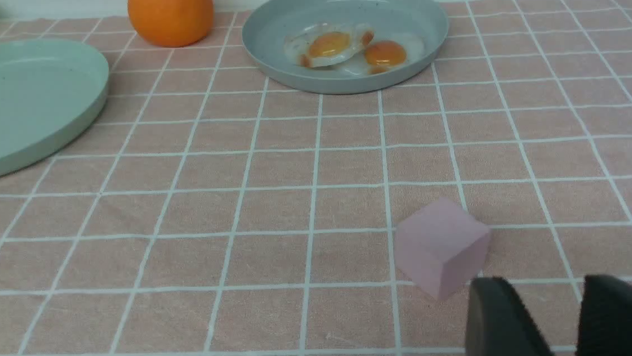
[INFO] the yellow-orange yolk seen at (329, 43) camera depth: 444 millimeters
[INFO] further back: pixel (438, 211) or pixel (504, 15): pixel (504, 15)
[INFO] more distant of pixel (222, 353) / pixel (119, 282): pixel (119, 282)
